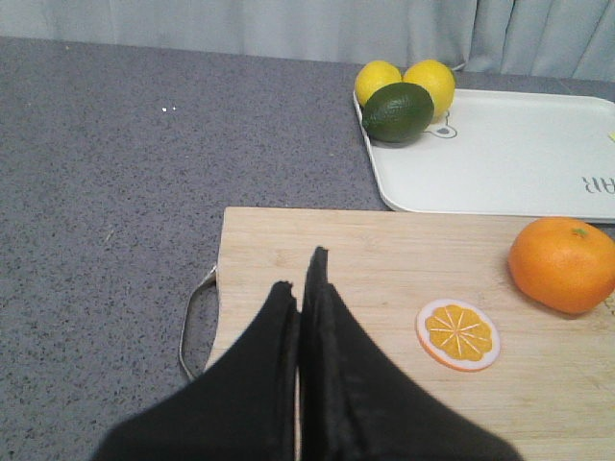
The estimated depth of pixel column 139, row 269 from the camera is 36.9 centimetres.
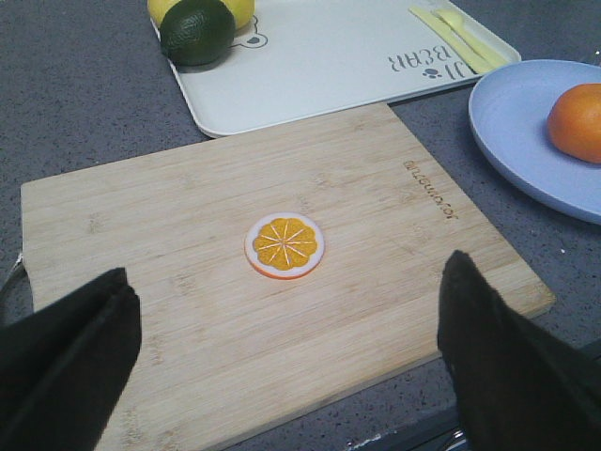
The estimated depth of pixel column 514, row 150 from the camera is 43.0 centimetres.
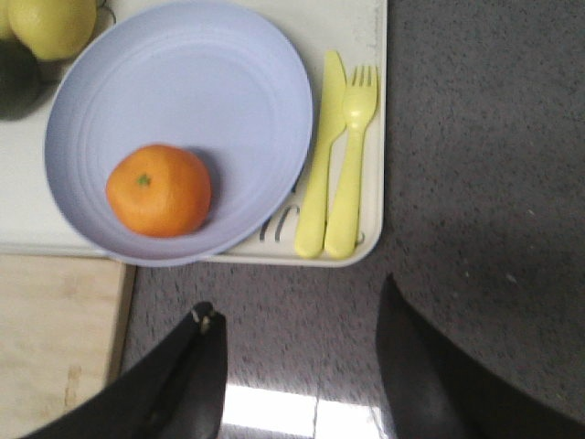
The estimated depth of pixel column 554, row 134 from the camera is 31.9 centimetres.
